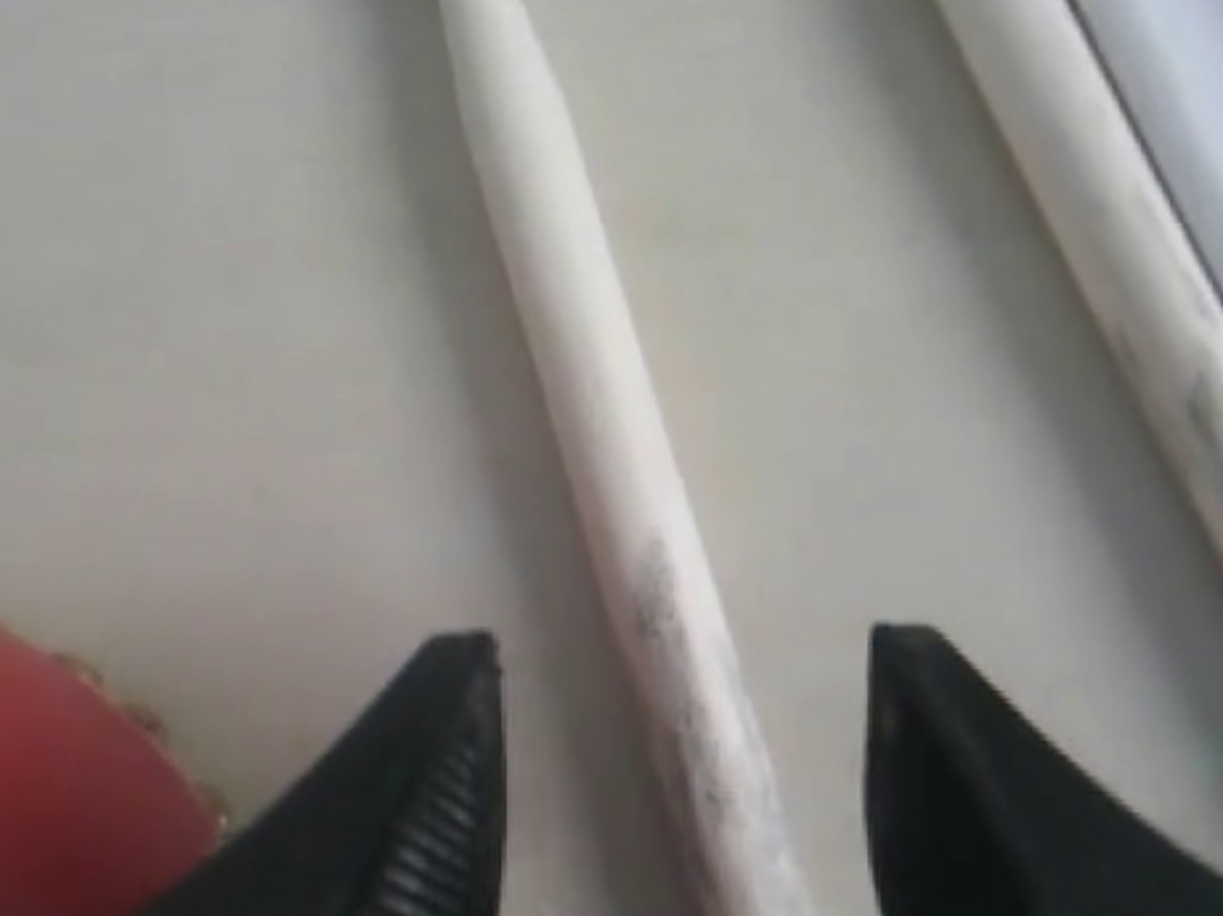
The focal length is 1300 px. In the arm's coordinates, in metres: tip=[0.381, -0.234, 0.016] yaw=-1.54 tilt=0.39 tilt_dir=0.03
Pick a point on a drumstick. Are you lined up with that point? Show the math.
Drumstick: at (640, 529)
Where the gripper would land: (682, 651)
Error right in the picture: about -0.005 m
Error up in the picture: about 0.014 m
Picture right, in the arm's axes = (cos(yaw), sin(yaw)) = (cos(-1.54), sin(-1.54)) = (0.031, -1.000)
Picture up, in the arm's axes = (-sin(yaw), cos(yaw)) = (1.000, 0.031)
Move = error right * picture right + error up * picture up = -0.005 * (0.031, -1.000) + 0.014 * (1.000, 0.031) = (0.014, 0.005) m
Target = tip + move = (0.381, -0.234) + (0.014, 0.005) = (0.395, -0.229) m
Distance to move = sqrt(0.014^2 + 0.005^2) = 0.015 m
Lined up (within 0.02 m)? 0.015 < 0.02, so yes
